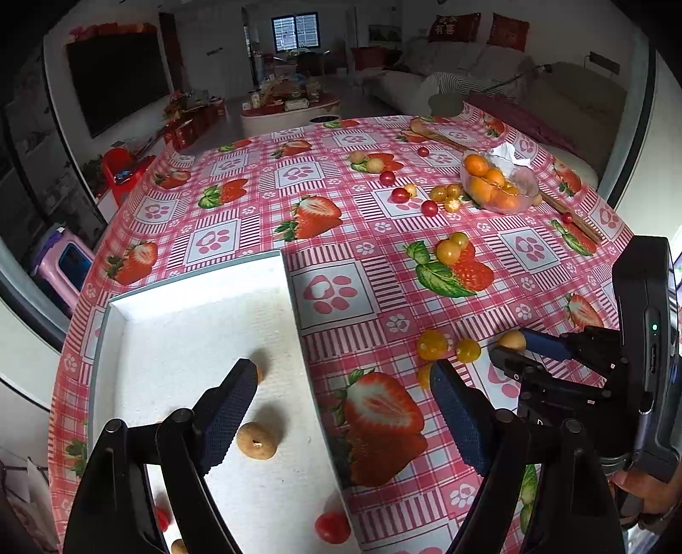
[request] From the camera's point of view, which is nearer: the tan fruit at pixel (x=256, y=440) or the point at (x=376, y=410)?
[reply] the tan fruit at pixel (x=256, y=440)
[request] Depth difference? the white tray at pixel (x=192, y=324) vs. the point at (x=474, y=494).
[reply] 3.7 inches
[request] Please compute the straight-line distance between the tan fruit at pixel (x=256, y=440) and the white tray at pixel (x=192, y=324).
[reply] 5.4 inches
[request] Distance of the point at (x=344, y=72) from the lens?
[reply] 142.2 inches
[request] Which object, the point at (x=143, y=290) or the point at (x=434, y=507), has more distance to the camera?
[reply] the point at (x=143, y=290)
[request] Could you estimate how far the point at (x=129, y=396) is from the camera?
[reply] 6.7 inches
